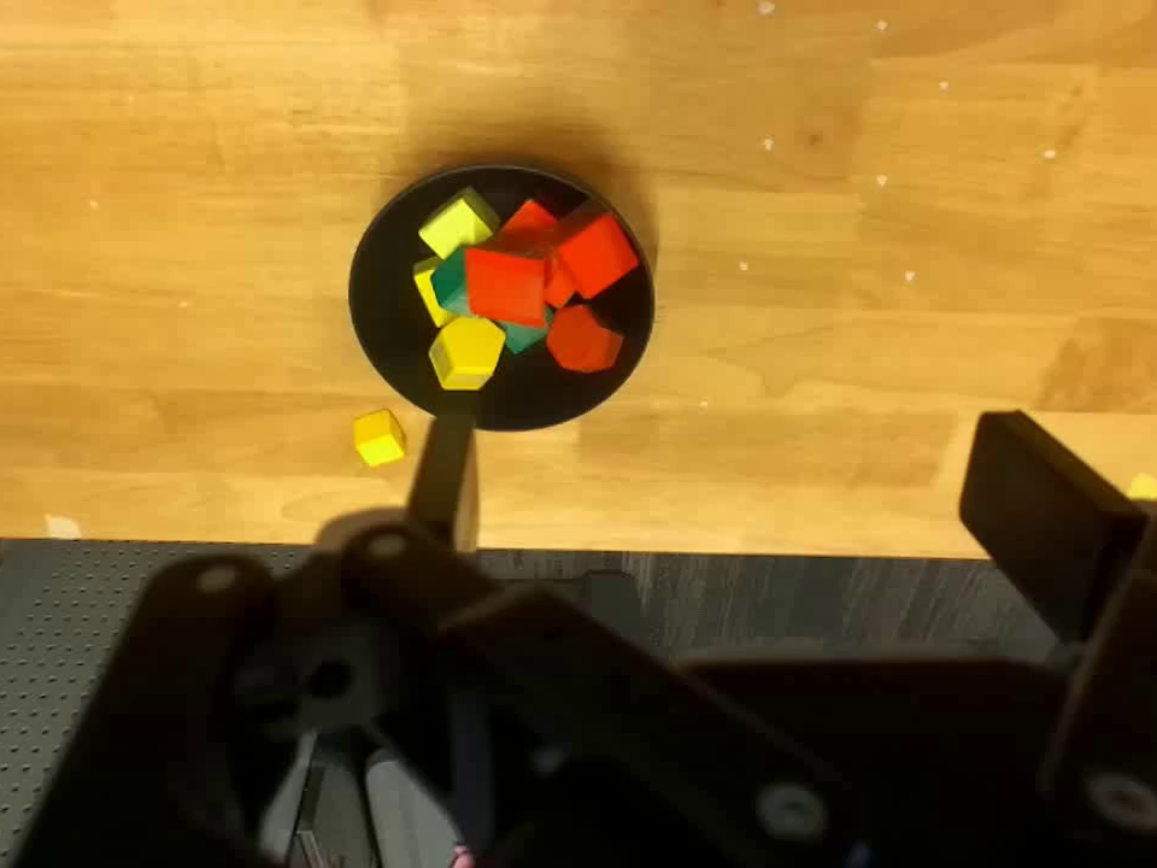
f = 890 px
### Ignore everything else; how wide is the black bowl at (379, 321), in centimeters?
roughly 17.6 cm

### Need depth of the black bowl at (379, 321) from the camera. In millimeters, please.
roughly 525 mm

